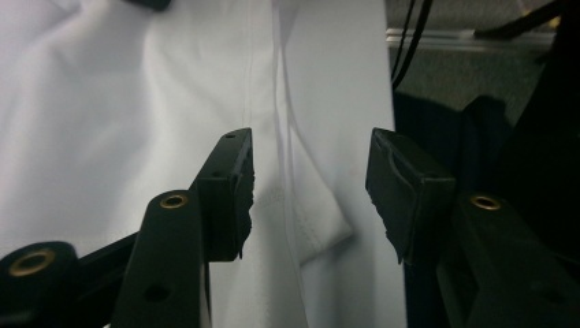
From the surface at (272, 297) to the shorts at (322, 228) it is 3.1 cm.
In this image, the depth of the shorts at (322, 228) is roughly 11.8 cm.
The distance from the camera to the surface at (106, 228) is 11.5 cm.
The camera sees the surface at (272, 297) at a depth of 10.9 cm.
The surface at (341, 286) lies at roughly 11.0 cm from the camera.
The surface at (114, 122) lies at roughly 14.9 cm from the camera.
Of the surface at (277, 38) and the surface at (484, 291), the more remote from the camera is the surface at (277, 38).
